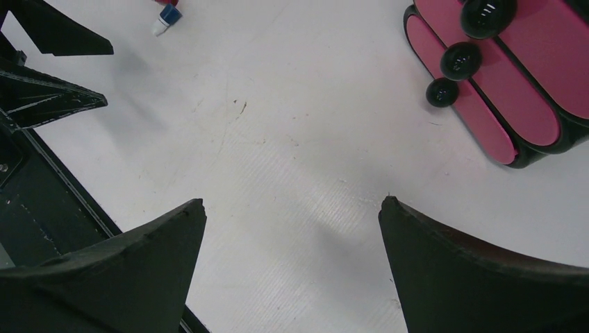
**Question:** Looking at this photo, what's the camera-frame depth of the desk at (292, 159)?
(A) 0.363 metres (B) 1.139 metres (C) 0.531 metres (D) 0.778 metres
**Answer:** A

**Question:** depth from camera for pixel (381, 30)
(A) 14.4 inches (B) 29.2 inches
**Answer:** A

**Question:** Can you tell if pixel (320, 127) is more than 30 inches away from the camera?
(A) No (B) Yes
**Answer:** A

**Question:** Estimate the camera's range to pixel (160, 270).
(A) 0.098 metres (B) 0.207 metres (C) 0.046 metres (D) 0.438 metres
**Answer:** A

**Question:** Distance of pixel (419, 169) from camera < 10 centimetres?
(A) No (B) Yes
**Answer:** A

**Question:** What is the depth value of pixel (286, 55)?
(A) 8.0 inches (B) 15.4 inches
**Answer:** B

